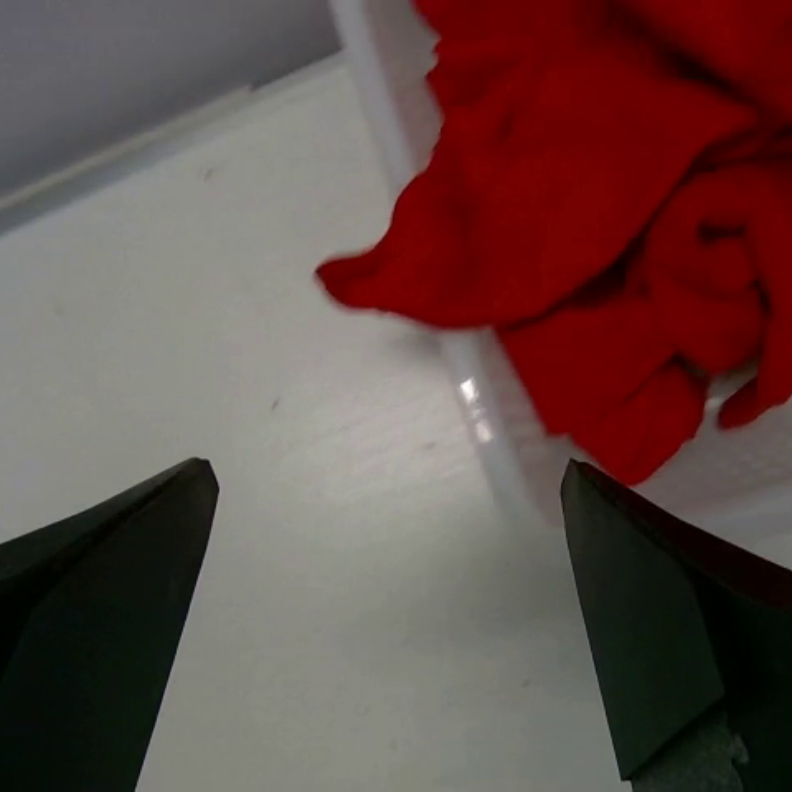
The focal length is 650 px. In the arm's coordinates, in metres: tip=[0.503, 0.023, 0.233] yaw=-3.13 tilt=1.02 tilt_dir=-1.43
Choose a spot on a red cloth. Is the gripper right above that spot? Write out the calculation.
Red cloth: at (731, 152)
Going straight down, the gripper lands at: (482, 480)
Error right in the image ≈ 0.112 m
Error up in the image ≈ 0.132 m
Image right, in the arm's axes = (cos(yaw), sin(yaw)) = (cos(-3.13), sin(-3.13)) = (-1.000, -0.012)
Image up, in the arm's axes = (-sin(yaw), cos(yaw)) = (0.012, -1.000)
Move = error right × image right + error up × image up = 0.112 × (-1.000, -0.012) + 0.132 × (0.012, -1.000) = (-0.110, -0.133) m
New position = tip + move = (0.503, 0.023) + (-0.110, -0.133) = (0.393, -0.110) m
Length of the move = √((-0.110)² + (-0.133)²) = 0.173 m
Lined up (within 0.02 m)? 0.173 ≥ 0.02, so no
